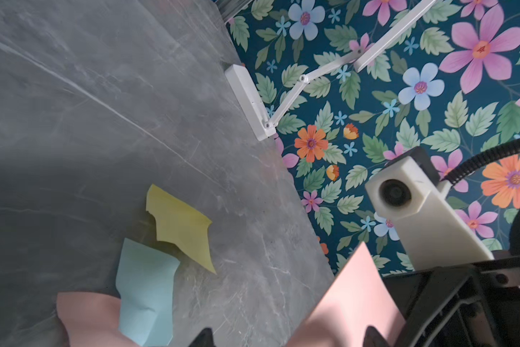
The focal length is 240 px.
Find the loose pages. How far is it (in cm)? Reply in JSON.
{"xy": [146, 294], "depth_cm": 19.7}
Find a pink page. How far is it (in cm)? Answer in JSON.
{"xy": [337, 321], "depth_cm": 9.6}
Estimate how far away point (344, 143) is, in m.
0.62
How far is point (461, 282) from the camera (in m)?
0.12
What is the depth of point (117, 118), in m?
0.23
